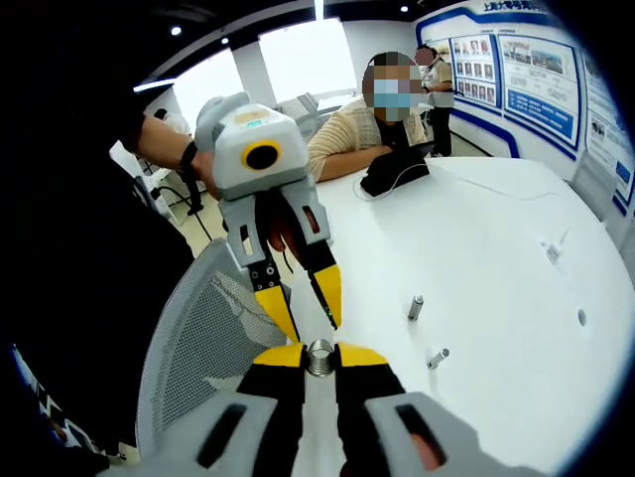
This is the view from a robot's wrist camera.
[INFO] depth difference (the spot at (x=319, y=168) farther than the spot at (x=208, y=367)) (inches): 14.5
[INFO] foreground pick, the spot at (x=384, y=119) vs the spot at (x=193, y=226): spot at (x=384, y=119)
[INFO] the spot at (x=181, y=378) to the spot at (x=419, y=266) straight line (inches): 16.3
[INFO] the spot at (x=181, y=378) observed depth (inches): 7.2
